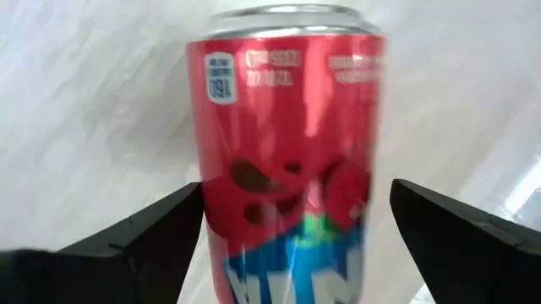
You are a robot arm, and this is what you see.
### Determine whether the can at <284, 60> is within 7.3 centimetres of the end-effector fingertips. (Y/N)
Y

